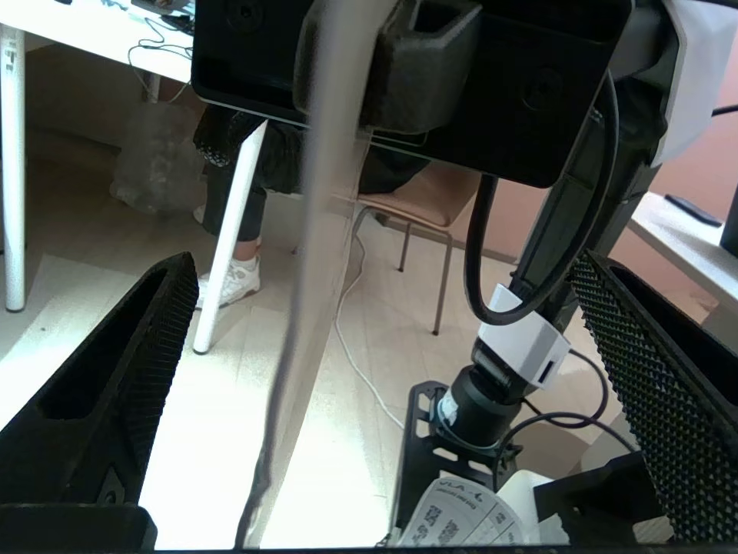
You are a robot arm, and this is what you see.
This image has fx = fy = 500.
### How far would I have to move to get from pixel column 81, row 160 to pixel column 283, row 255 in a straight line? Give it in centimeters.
The direct distance between pixel column 81, row 160 and pixel column 283, row 255 works out to 87.2 centimeters.

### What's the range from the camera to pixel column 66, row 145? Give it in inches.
From where the picture was taken, pixel column 66, row 145 is about 75.9 inches away.

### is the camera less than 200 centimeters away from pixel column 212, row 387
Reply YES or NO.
YES

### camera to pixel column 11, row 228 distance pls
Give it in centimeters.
From the lens, pixel column 11, row 228 is about 109.2 centimeters away.

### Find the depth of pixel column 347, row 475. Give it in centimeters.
The depth of pixel column 347, row 475 is 124.3 centimeters.

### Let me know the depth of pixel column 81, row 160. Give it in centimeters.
From the lens, pixel column 81, row 160 is about 188.5 centimeters away.

